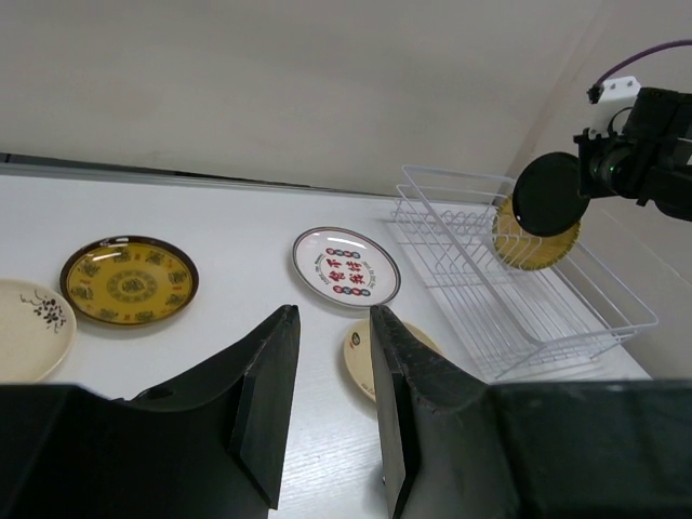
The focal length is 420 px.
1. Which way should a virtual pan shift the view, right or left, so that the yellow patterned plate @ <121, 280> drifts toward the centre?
left
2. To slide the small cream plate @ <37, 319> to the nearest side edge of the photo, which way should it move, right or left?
left
